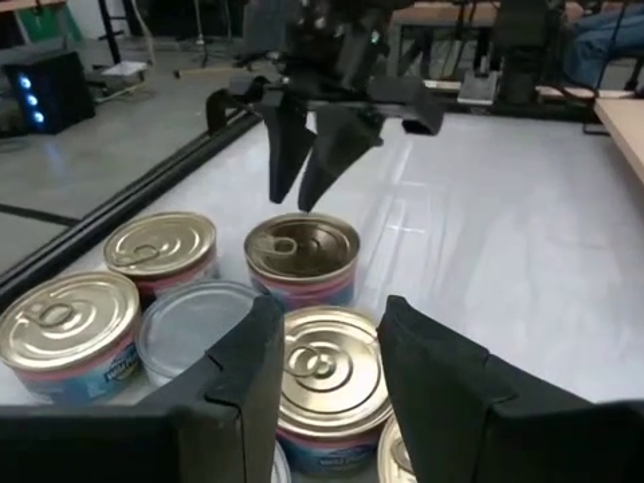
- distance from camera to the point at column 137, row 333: 26.4 cm
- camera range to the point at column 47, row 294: 28.1 cm
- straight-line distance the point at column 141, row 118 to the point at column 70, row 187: 112.9 cm
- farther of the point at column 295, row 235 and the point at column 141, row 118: the point at column 141, row 118
